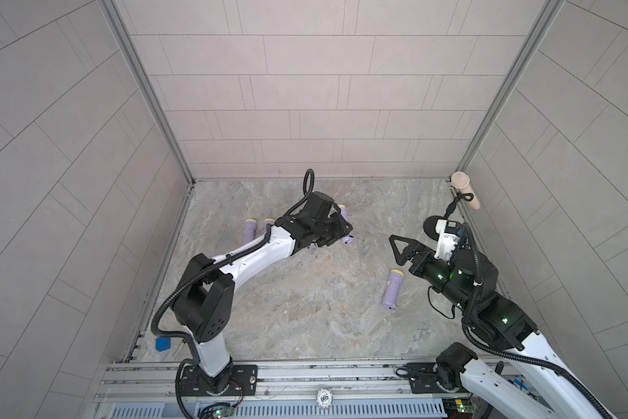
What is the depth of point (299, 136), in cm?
109.2
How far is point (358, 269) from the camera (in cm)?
94.3
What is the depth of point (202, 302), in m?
0.454
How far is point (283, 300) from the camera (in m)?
0.875
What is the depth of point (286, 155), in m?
1.161
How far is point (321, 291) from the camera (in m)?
0.896
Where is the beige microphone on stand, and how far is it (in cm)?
(460, 180), 82.3 cm
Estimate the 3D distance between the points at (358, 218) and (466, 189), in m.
0.385
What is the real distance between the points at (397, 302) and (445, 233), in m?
0.366
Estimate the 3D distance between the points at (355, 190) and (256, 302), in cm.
59.5
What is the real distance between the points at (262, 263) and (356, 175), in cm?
78.5
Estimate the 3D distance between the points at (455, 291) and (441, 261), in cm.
6.7
